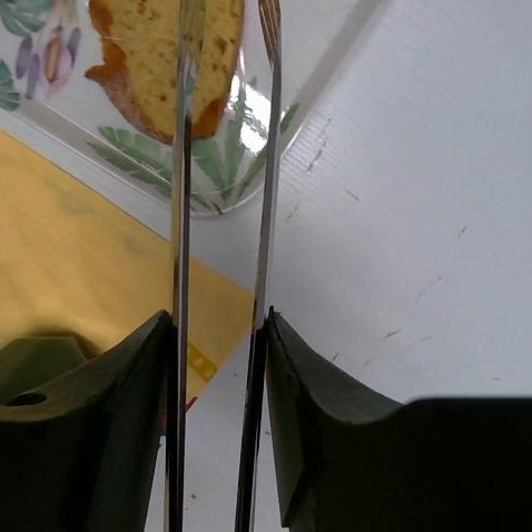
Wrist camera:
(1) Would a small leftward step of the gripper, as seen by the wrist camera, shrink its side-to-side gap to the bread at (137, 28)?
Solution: yes
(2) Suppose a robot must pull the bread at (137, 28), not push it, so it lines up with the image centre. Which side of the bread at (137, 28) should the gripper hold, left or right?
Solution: right
